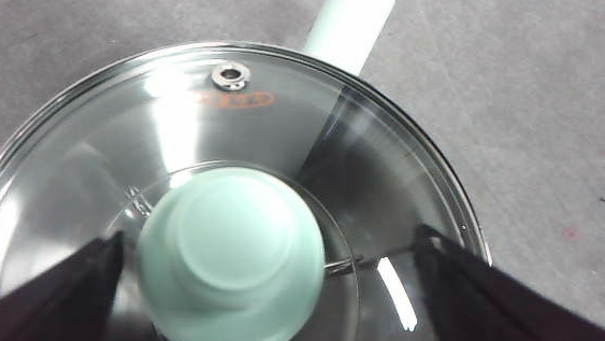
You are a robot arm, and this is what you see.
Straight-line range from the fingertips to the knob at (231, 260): 1.7 cm.
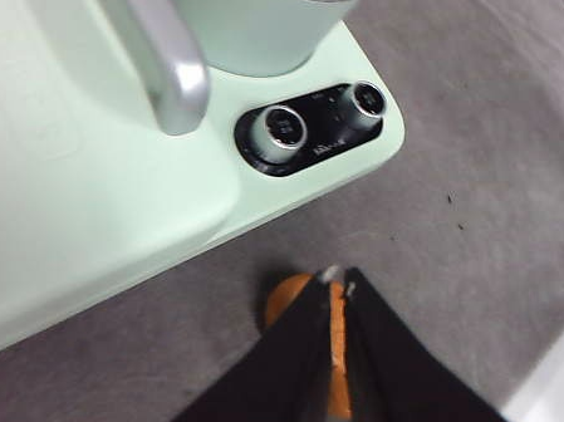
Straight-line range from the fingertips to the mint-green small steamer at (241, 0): 24.0 cm.
